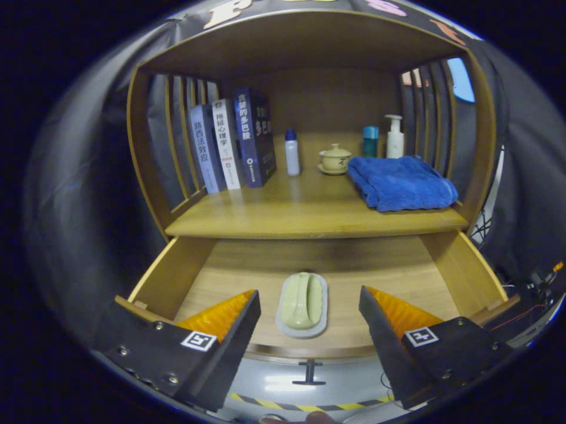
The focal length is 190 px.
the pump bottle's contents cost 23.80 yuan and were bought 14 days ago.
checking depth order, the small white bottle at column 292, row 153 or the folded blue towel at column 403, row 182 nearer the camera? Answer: The folded blue towel
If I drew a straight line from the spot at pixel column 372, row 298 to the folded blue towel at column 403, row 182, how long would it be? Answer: 23.3 centimetres
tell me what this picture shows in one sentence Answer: it's a wide-angle view from a gripper facing a wooden shelf unit with books and toiletries on top and its drawer pulled open below.
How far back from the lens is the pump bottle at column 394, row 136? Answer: 38.7 centimetres
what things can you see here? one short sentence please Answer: three books, a few bottles, a lidded cup, a blue towel, a green-handled scrubber-like item, a wooden shelf with an open drawer, and gripper jaws.
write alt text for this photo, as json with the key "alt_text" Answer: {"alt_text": "a gripper in front of a wooden shelf with books, bottles, a lidded cup and a blue towel, above an open drawer holding a brush-like item with a green handle"}
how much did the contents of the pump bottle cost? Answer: 23.80 yuan
